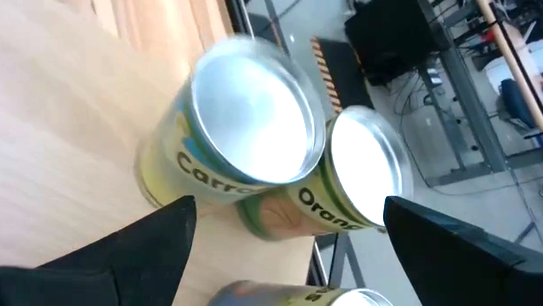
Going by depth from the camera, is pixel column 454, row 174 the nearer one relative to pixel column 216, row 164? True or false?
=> false
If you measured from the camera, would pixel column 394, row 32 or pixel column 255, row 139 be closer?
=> pixel column 255, row 139
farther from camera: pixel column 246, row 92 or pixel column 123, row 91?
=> pixel column 123, row 91
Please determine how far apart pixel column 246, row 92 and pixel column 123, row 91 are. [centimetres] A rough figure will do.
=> 11
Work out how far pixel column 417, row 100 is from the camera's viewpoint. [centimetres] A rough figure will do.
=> 280
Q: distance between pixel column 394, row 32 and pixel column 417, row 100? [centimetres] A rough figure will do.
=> 93
